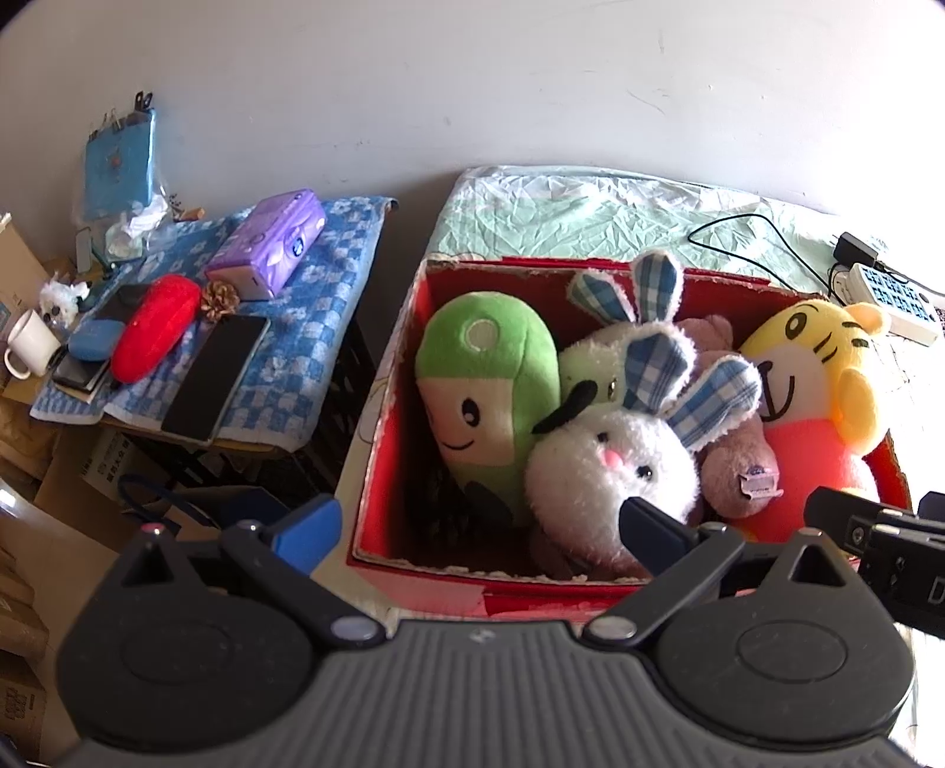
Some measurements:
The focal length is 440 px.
**To keep a tool well away from the green doll, on which side of the mauve bear should it wait, right or left in the image?
(A) left
(B) right**
B

**Is it false that the mauve bear sits right of the photo's centre?
(A) yes
(B) no**
B

